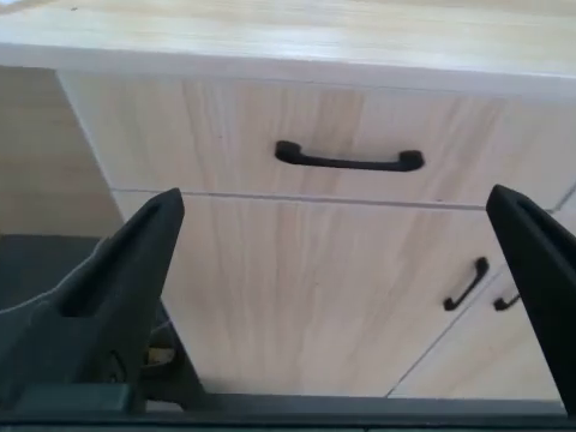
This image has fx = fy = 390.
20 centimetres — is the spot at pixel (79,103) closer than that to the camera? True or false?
false
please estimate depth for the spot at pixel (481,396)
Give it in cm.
96.9 centimetres
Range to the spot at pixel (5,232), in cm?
124.4 centimetres
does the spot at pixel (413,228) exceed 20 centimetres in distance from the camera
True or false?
true
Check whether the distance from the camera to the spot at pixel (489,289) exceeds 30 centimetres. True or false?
true
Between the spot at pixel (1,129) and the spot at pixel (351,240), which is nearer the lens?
the spot at pixel (351,240)
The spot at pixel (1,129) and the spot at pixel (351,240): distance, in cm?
87.9 centimetres
